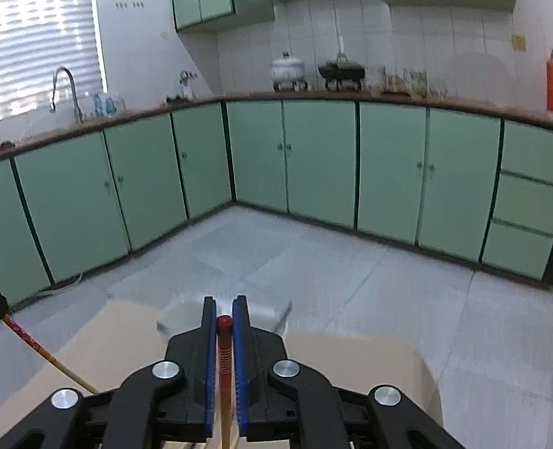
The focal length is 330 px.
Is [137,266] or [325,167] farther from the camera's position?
[325,167]

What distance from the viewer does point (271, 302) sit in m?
1.355

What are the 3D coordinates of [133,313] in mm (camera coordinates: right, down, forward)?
(-261, 169, 550)

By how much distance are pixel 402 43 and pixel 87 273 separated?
2298 millimetres

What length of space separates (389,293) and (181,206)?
1290 mm

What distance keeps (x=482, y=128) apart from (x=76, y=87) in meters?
2.268

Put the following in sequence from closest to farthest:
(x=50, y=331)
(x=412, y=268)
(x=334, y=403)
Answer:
(x=334, y=403) < (x=50, y=331) < (x=412, y=268)

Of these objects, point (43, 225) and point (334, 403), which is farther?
point (43, 225)

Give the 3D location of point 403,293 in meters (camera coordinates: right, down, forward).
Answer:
(0.567, 0.298, 1.353)

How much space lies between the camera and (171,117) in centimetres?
174.3

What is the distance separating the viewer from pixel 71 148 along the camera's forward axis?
4.219 ft

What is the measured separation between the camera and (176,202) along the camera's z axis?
6.208 ft

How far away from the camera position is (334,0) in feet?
5.913

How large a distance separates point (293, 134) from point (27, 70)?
1676 mm

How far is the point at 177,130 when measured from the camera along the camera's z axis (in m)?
1.795

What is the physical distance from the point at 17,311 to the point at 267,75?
91.92 inches

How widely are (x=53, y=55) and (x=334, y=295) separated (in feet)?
6.917

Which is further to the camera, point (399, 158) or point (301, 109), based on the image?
point (301, 109)

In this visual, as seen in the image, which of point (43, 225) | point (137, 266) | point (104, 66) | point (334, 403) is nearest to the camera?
point (334, 403)

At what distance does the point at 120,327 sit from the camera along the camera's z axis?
513mm

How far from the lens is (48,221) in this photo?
4.200ft

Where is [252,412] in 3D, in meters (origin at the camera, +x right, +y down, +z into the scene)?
(-0.004, 0.044, 0.067)

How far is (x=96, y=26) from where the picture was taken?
1.647 meters
